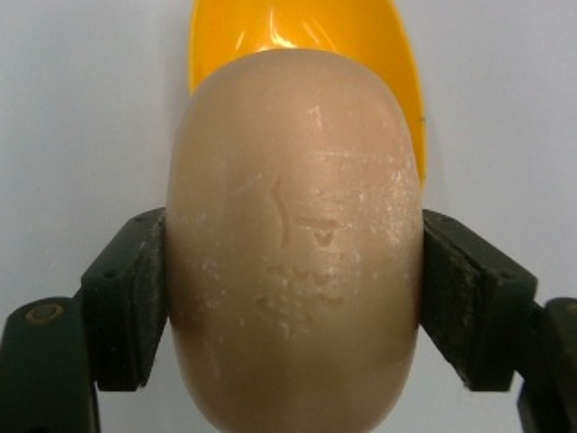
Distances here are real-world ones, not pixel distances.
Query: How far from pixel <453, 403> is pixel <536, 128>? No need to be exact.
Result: Close to 14 centimetres.
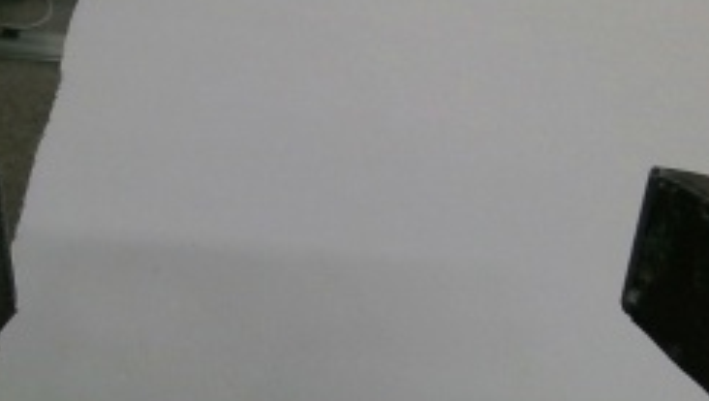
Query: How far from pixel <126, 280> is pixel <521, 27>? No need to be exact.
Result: Close to 27 centimetres.
